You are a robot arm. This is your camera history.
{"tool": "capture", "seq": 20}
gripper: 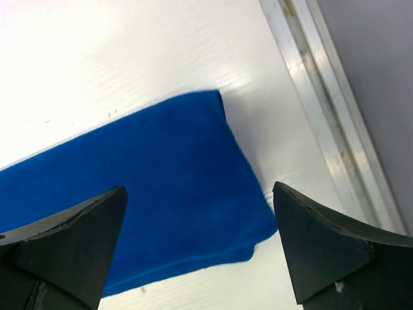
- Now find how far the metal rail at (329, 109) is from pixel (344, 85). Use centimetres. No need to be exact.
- About 2 cm
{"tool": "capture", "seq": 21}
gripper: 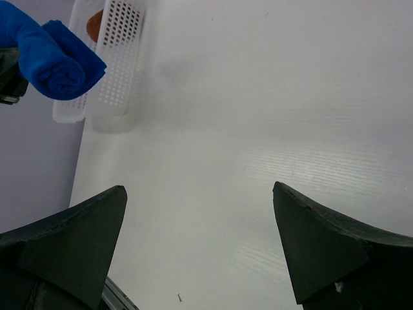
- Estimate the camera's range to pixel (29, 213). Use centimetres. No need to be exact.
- About 76 cm
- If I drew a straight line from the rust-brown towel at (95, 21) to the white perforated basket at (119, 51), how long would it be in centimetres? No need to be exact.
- About 17 cm
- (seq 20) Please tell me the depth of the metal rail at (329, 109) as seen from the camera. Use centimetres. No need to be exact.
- About 21 cm
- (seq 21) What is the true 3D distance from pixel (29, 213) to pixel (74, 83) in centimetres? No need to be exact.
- About 60 cm
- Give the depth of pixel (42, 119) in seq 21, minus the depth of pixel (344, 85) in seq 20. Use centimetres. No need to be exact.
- 55 cm
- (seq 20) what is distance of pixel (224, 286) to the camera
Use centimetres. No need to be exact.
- About 23 cm
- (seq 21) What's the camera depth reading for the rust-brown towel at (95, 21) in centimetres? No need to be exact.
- About 65 cm
